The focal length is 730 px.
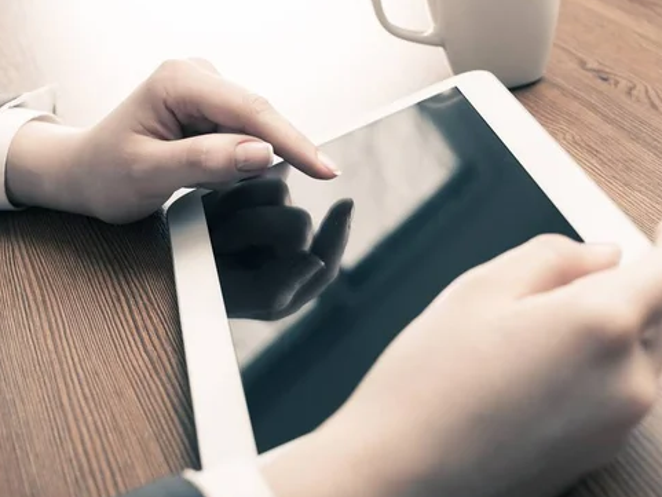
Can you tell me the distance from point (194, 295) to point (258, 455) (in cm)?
12

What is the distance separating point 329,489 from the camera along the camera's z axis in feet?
0.91

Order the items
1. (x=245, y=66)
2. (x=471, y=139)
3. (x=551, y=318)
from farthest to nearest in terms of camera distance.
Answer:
(x=245, y=66) > (x=471, y=139) > (x=551, y=318)

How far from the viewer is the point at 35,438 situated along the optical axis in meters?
0.37

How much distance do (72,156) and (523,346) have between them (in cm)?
35

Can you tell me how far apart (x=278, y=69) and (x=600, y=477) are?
0.44 meters

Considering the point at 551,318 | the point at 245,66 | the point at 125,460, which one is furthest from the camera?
the point at 245,66

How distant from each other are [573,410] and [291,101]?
38cm

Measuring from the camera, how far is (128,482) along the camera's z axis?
0.34 m

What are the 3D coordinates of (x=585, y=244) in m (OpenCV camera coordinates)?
(0.11, 0.00, 0.31)

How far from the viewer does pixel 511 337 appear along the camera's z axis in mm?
276

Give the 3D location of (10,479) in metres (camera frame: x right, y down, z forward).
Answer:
(-0.15, 0.11, 0.35)

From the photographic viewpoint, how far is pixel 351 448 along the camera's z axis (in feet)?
0.93

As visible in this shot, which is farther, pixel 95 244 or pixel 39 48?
pixel 39 48

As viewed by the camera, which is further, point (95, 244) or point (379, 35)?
point (379, 35)

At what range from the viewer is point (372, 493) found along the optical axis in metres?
0.28

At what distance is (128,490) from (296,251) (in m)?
0.15

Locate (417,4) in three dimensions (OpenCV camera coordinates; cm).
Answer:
(8, -23, 68)

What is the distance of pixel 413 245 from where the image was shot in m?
0.39

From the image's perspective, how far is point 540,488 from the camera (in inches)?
11.0

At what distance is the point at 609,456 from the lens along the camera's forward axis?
29 cm

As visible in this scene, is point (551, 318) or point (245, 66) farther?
point (245, 66)

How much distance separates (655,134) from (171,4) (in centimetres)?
51
